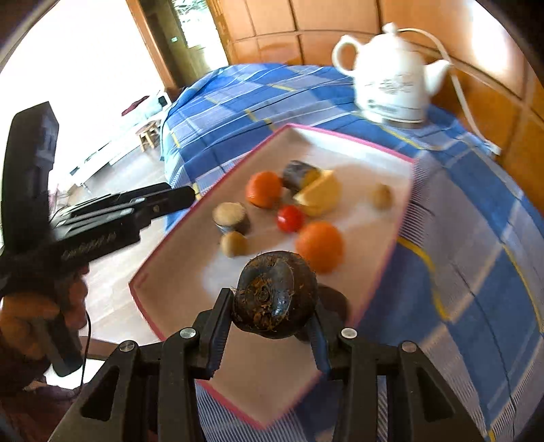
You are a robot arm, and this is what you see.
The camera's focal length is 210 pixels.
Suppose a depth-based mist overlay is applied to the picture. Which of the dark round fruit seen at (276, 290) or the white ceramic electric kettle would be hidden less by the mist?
The dark round fruit.
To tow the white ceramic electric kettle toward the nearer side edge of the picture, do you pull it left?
No.
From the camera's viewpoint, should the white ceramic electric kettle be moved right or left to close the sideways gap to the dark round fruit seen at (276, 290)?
Left.
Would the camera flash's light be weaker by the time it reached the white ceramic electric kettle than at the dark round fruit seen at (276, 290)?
Yes.
